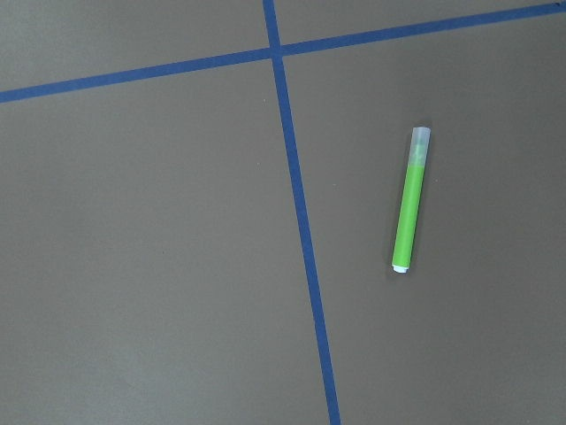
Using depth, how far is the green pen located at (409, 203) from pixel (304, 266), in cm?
11.3
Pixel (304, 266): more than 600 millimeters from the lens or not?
No
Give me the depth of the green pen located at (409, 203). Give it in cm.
37.6
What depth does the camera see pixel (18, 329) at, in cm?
39.2
